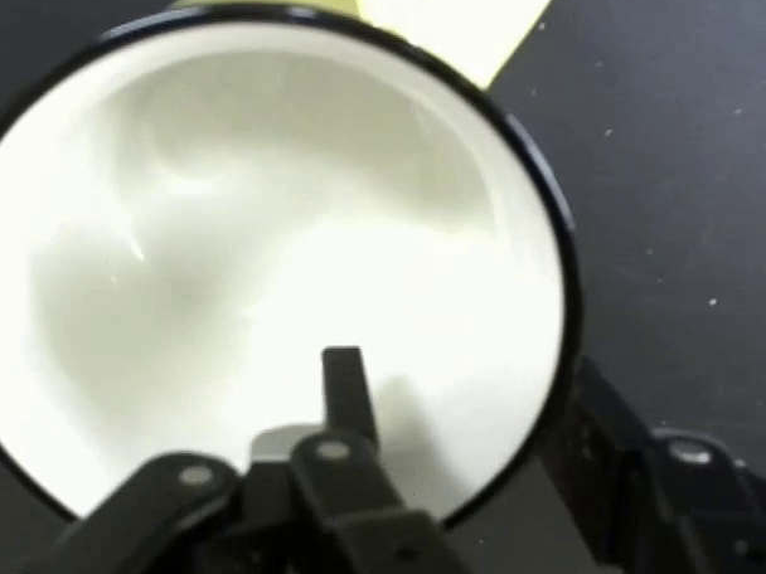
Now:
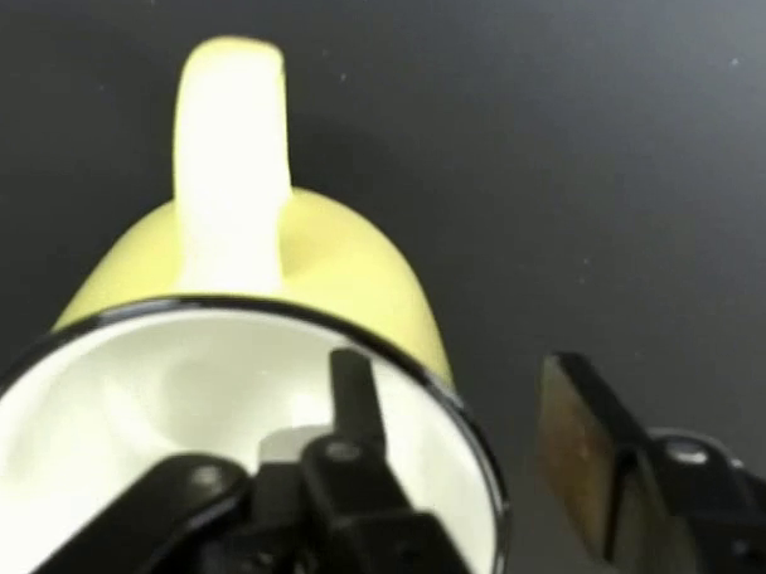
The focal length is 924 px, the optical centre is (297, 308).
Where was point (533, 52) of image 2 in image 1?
out of view
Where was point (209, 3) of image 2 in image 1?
out of view
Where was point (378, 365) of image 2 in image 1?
moved
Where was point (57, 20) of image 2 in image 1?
out of view
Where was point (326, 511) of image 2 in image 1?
on the gripper
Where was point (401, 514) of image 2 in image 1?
on the gripper
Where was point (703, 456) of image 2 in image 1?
on the gripper
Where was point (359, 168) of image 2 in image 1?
out of view
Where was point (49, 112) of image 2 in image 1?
out of view
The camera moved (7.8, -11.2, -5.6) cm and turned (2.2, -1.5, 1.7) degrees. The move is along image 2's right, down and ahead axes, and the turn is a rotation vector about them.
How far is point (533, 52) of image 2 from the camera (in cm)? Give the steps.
Same point in image 1: out of view, so can't triangulate
Depth ≈ 20.6 cm
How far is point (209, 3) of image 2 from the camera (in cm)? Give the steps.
Same point in image 1: out of view, so can't triangulate
Depth ≈ 20.4 cm
